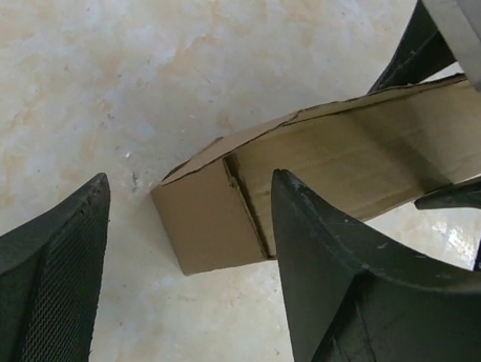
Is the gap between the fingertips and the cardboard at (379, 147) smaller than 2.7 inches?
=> No
